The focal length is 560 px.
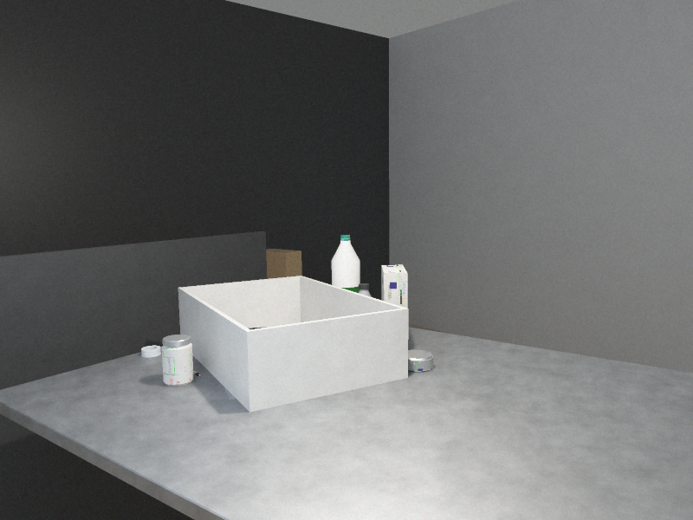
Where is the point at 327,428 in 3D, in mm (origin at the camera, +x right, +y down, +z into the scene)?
(-37, 322, 1067)

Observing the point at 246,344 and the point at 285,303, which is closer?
the point at 246,344

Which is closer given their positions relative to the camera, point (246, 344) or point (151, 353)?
point (246, 344)

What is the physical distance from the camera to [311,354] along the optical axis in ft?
3.957

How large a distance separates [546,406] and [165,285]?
4.086 ft

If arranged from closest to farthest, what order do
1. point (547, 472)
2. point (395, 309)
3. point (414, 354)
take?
point (547, 472) → point (395, 309) → point (414, 354)

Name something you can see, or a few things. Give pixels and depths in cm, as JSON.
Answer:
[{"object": "jar", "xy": [177, 360], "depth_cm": 129.3}, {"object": "can", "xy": [419, 360], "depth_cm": 137.6}]

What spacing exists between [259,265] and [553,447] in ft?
4.694

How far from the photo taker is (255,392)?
1.151 metres

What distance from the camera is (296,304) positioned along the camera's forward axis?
183.1cm

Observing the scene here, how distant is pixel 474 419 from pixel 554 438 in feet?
0.501

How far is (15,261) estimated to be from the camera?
4.822ft

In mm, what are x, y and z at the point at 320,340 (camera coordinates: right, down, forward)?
(-56, 175, 1214)

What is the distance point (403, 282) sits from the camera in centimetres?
147.4

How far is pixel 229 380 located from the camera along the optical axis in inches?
49.42

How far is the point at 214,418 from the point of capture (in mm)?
1121

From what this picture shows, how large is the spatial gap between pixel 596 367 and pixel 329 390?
69.0 centimetres

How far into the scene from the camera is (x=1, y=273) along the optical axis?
56.89 inches
